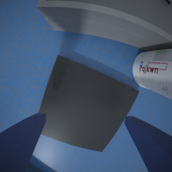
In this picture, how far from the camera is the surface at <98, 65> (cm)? 11.4
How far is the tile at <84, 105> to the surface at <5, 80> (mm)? 111
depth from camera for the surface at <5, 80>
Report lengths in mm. 108
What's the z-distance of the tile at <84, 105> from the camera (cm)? 11.6
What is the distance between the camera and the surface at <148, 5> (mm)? 97
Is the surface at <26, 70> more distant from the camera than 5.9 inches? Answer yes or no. no
